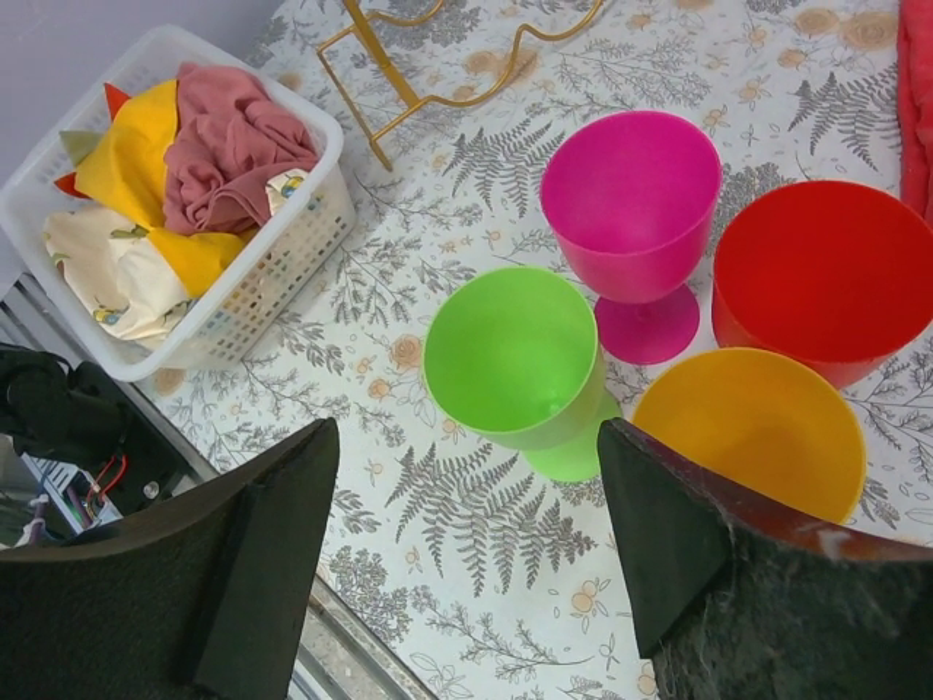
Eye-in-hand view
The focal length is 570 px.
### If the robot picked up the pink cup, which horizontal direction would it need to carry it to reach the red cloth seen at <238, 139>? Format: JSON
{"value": "left"}

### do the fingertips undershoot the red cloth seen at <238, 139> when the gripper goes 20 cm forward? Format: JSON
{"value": true}

